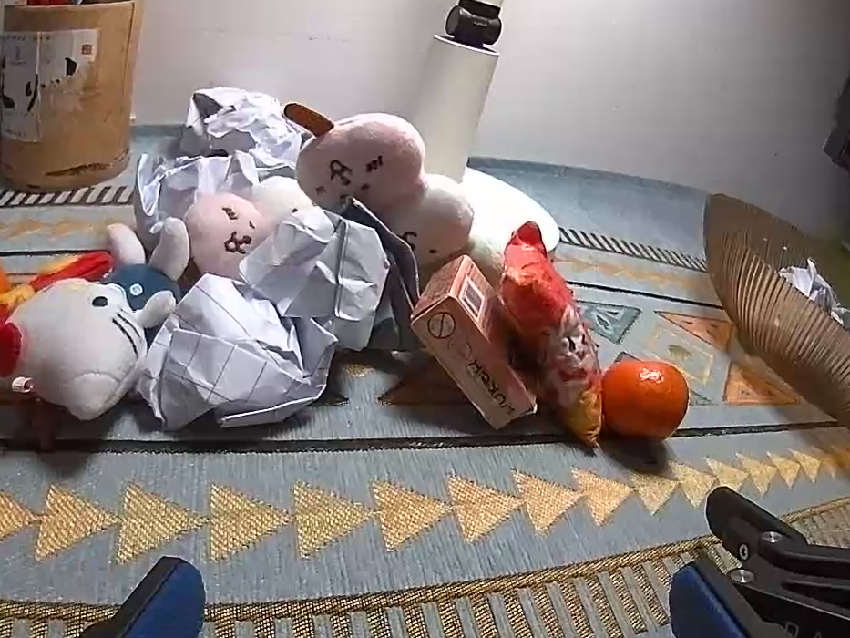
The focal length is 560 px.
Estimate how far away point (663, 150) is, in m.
0.467
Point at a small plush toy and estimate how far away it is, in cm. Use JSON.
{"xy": [222, 226], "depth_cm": 20.8}
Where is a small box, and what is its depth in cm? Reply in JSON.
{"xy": [461, 321], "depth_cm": 19.3}
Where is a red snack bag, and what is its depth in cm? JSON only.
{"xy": [537, 295], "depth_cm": 19.4}
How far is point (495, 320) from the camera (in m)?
0.204
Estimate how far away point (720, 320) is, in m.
0.373
